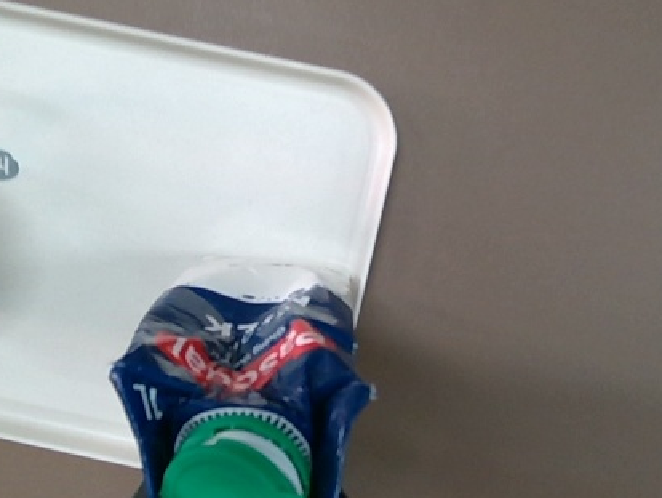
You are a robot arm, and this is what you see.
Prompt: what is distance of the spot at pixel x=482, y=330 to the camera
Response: 33.0 cm

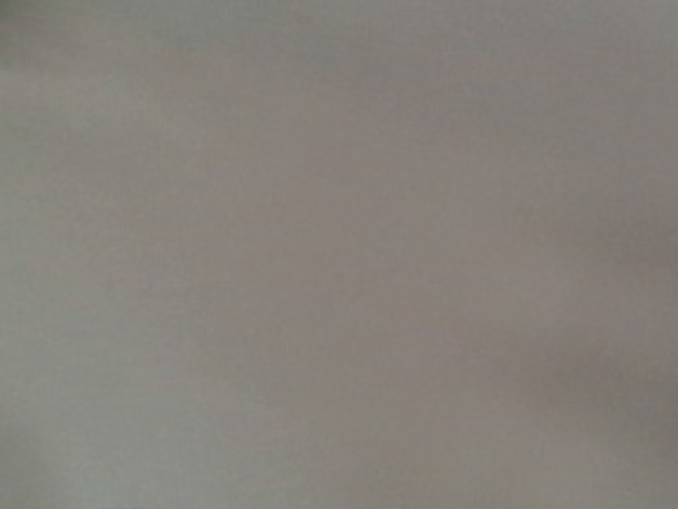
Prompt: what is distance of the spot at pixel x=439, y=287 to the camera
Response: 55.5 cm

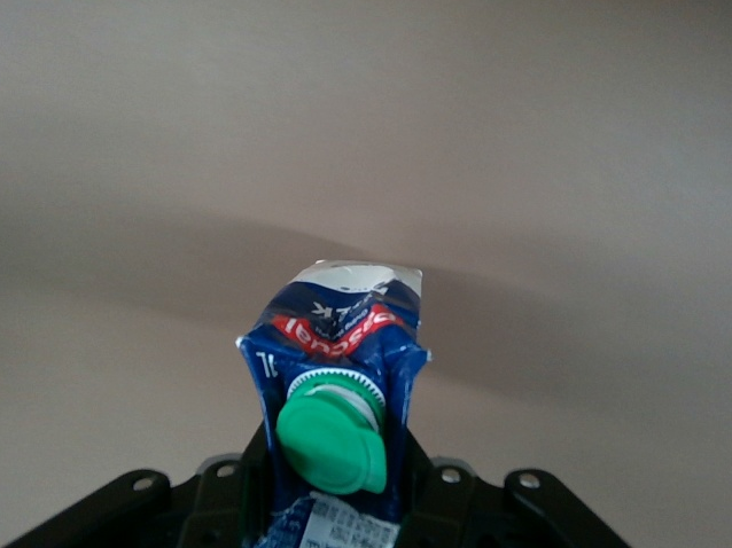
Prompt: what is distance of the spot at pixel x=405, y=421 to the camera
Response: 13.3 cm

